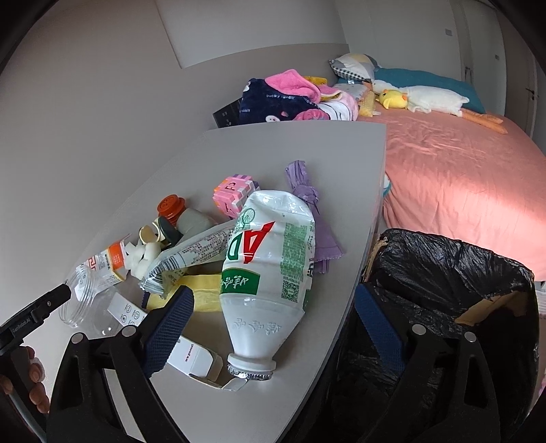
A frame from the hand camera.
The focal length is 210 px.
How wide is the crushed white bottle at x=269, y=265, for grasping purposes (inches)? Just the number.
2.4
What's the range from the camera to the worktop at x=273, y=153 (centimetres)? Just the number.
33.3
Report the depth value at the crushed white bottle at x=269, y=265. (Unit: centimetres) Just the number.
13.6
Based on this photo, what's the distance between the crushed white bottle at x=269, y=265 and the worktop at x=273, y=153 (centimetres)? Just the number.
24.8
